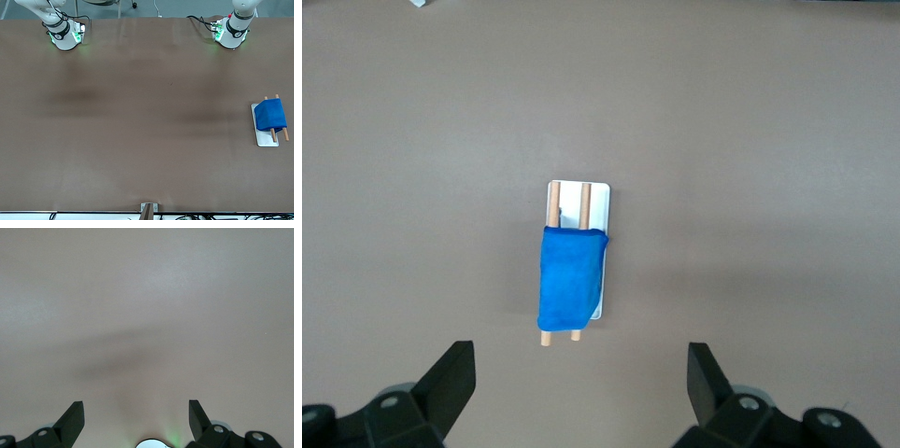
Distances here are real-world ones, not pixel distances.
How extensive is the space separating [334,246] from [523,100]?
1.467ft

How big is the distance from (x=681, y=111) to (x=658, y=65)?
88mm

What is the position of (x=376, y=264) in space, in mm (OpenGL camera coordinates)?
(-425, -68, -670)

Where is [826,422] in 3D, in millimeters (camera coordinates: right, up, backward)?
(60, -52, -96)

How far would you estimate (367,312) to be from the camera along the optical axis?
680mm

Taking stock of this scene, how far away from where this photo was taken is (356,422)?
0.113 metres

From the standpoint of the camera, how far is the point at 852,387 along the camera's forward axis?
2.098 feet

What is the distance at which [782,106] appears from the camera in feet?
1.986

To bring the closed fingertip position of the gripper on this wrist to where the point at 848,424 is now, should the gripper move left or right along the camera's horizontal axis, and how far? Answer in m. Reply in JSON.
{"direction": "right", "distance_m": 0.075}

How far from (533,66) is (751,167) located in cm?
41.4

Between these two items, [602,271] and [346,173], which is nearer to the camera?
[602,271]

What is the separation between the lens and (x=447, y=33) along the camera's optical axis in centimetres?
62.7

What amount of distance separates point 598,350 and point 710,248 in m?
0.272

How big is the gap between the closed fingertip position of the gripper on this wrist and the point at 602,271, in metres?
0.453

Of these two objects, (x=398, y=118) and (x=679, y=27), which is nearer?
(x=679, y=27)

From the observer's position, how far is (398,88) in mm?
640

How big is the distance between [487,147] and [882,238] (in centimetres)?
70.3

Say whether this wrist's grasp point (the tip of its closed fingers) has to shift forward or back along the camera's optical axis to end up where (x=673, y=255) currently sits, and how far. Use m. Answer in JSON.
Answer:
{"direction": "forward", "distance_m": 0.474}

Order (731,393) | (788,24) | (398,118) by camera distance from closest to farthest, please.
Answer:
1. (731,393)
2. (788,24)
3. (398,118)

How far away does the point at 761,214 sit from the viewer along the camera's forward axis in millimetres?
623

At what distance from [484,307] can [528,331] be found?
93 millimetres

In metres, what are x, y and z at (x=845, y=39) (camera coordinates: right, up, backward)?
(0.397, 0.312, -0.590)

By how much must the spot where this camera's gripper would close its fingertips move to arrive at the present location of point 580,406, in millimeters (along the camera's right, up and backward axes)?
(-33, -271, -508)

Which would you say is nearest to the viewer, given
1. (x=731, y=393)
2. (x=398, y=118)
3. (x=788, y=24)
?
(x=731, y=393)

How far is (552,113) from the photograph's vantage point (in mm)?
628

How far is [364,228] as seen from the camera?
26.20 inches

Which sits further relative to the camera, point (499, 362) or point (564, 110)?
point (499, 362)
